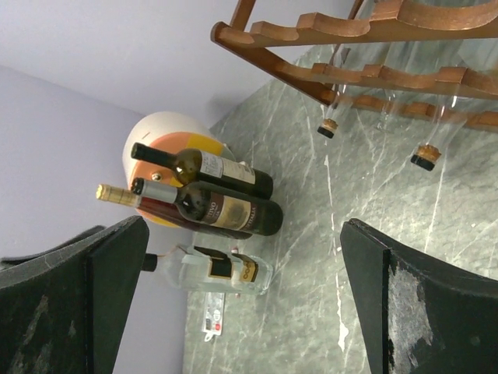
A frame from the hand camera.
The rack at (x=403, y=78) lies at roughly 0.369 metres from the camera.
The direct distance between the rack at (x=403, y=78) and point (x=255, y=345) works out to 0.536 metres.
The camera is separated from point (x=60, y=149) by 0.852 metres.
